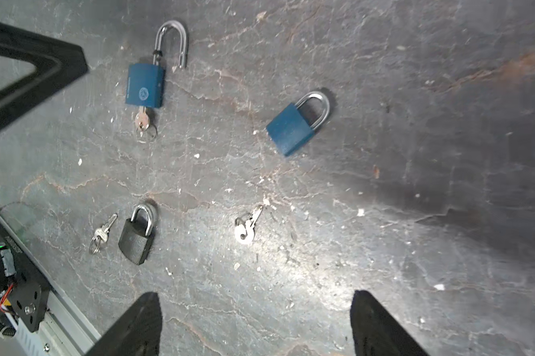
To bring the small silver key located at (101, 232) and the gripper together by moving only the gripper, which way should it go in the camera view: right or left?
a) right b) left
b)
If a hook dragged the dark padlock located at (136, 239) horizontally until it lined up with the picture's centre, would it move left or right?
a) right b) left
a)
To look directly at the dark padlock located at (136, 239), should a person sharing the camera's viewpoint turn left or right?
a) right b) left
b)
